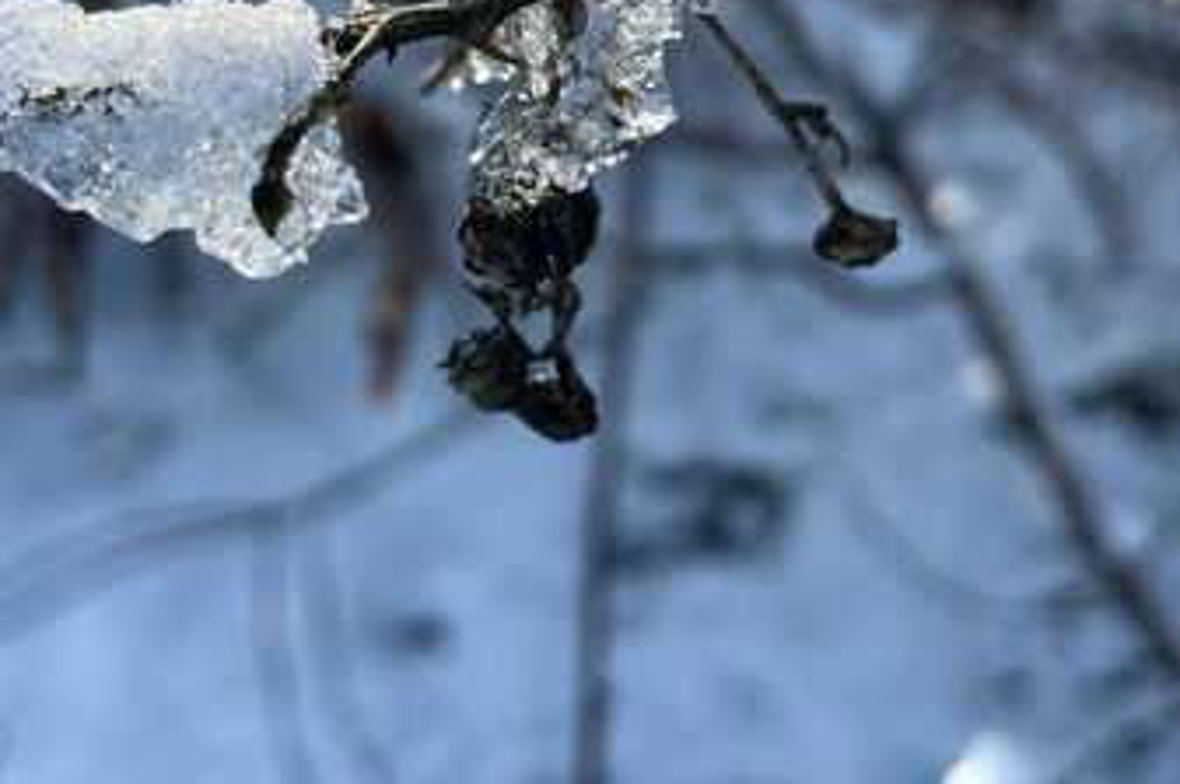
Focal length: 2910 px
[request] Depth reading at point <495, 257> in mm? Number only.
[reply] 215
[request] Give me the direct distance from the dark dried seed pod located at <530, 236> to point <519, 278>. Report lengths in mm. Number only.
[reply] 3
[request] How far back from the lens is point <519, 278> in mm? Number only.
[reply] 215
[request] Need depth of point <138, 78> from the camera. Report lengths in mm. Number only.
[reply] 210
